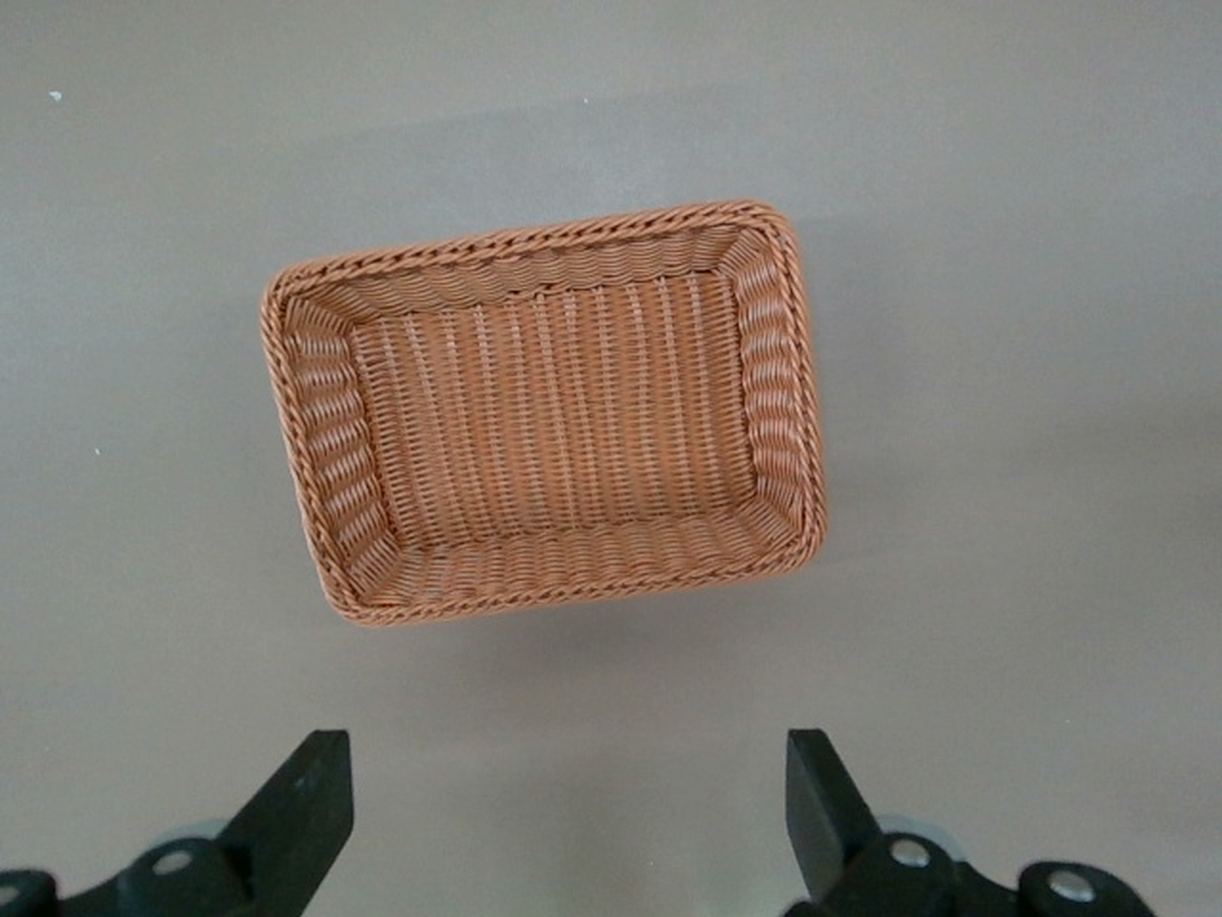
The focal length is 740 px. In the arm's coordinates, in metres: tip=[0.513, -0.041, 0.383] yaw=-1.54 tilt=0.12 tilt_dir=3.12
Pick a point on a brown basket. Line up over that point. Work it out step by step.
Brown basket: pixel (566, 411)
Spot straight below the gripper: (605, 444)
Error right in the picture ≈ -0.028 m
Error up in the picture ≈ 0.025 m
Picture right, in the arm's axes = (cos(yaw), sin(yaw)) = (cos(-1.54), sin(-1.54)) = (0.031, -1.000)
Picture up, in the arm's axes = (-sin(yaw), cos(yaw)) = (1.000, 0.031)
Move = error right × picture right + error up × picture up = -0.028 × (0.031, -1.000) + 0.025 × (1.000, 0.031) = (0.024, 0.029) m
New position = tip + move = (0.513, -0.041) + (0.024, 0.029) = (0.537, -0.012) m
Distance to move = √(0.024² + 0.029²) = 0.038 m
Lined up already (within 0.02 m)? 0.038 ≥ 0.02, so no
